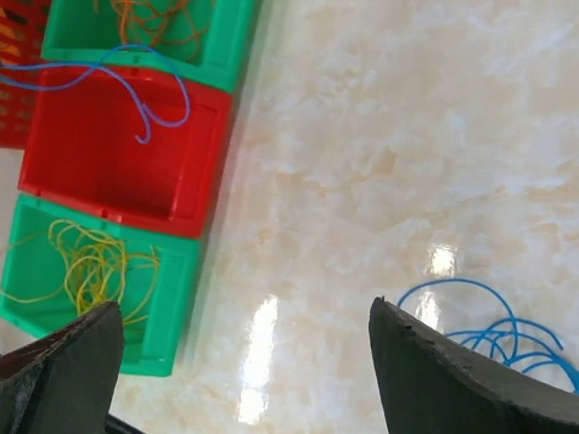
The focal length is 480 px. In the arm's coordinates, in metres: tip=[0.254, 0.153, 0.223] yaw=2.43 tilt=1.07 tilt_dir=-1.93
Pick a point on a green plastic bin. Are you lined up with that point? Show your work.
Green plastic bin: pixel (33, 272)
Going straight down, the gripper lands at: (410, 300)
Gap right in the picture ≈ -0.339 m
Gap up in the picture ≈ 0.021 m
Picture right, in the arm's axes = (cos(yaw), sin(yaw)) = (cos(2.43), sin(2.43)) = (-0.757, 0.653)
Picture up, in the arm's axes = (-sin(yaw), cos(yaw)) = (-0.653, -0.757)
Move = gap right × picture right + gap up × picture up = -0.339 × (-0.757, 0.653) + 0.021 × (-0.653, -0.757) = (0.243, -0.237) m
Target = tip + move = (0.254, 0.153) + (0.243, -0.237) = (0.497, -0.084) m
Length of the move = √(0.243² + (-0.237)²) = 0.339 m
Lined up (within 0.02 m)? 0.339 ≥ 0.02, so no
